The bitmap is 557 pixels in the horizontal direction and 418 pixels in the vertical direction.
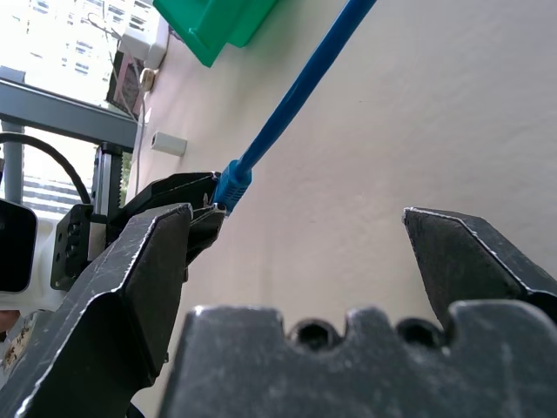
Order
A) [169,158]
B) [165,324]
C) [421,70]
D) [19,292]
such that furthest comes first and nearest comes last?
[169,158], [19,292], [421,70], [165,324]

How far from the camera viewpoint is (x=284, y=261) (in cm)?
18.6

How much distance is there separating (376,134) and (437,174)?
0.123 feet

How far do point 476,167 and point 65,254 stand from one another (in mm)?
176

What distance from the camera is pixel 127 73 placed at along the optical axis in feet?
2.928

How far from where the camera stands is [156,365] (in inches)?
2.72

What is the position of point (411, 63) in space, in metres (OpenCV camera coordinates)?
(0.055, -0.059, 0.137)

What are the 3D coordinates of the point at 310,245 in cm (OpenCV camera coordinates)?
(1.8, 1.8, 17.1)

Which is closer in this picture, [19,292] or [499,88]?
[499,88]

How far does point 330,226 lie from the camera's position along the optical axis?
16.2 centimetres

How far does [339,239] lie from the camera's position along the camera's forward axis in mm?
154

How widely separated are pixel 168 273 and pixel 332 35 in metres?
0.071

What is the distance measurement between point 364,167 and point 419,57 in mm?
48

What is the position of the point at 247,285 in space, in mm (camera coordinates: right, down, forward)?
(-16, 47, 213)

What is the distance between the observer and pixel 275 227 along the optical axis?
201 mm

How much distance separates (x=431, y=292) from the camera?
9.3 cm

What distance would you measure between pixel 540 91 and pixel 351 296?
92mm

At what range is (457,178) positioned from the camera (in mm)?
110

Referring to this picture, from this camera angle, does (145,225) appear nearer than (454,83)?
Yes

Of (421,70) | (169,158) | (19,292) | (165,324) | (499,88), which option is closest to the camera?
(165,324)

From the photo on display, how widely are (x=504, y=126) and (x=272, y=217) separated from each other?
0.423 feet

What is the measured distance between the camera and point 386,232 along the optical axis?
13.2 centimetres

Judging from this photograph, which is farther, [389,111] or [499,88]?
[389,111]
